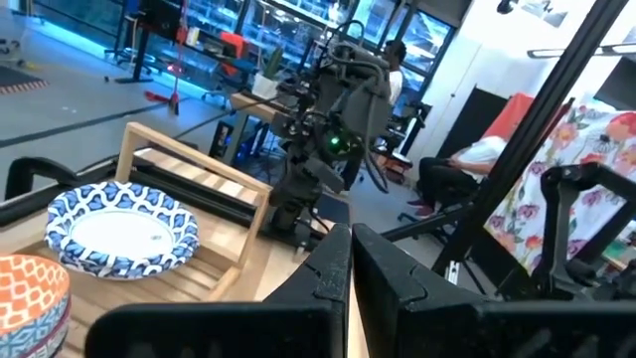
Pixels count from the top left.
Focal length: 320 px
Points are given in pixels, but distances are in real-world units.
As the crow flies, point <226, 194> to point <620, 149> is 121 inches.
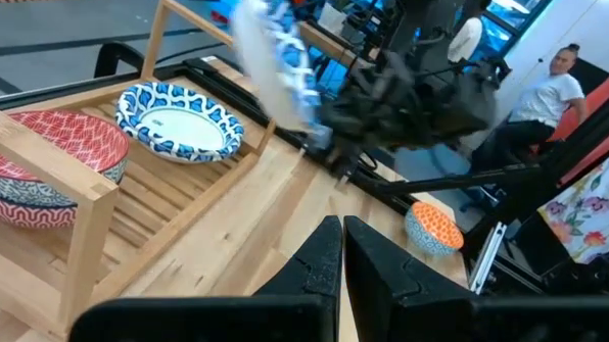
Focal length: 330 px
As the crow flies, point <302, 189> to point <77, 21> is 115 inches.
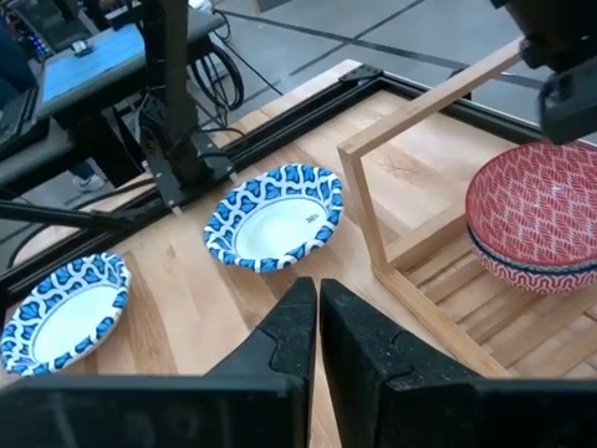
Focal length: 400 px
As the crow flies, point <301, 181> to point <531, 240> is 13 inches.
